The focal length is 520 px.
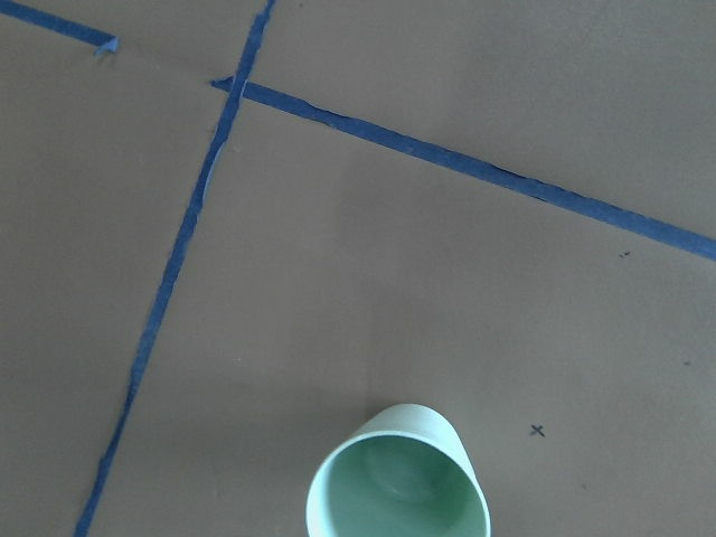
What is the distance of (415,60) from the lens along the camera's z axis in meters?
0.296

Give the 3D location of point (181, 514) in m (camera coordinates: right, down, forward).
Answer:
(-0.112, 0.156, 0.325)

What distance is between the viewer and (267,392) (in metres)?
0.314

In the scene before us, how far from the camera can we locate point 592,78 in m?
0.278

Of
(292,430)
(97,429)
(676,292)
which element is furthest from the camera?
(97,429)

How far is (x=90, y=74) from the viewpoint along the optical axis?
33.7 centimetres

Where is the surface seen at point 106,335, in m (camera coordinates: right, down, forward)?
(-0.164, 0.044, 0.336)

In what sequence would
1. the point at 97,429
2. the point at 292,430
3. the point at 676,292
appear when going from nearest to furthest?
1. the point at 676,292
2. the point at 292,430
3. the point at 97,429

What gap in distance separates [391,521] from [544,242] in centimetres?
17.1

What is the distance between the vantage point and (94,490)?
0.337 meters

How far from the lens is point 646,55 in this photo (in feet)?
0.894

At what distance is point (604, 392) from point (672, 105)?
0.155 meters

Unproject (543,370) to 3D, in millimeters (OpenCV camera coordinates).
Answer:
(101, 57, 284)

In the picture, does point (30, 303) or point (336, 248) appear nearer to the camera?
point (336, 248)

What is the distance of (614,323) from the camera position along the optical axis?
0.277 m

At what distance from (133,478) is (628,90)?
373 millimetres

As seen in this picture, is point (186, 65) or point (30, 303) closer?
point (186, 65)

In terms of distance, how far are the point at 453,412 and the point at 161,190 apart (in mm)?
224

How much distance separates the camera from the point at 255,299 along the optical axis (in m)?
0.315

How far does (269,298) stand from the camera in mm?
314

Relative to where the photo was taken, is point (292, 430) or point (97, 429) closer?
point (292, 430)

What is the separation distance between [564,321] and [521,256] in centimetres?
4.2
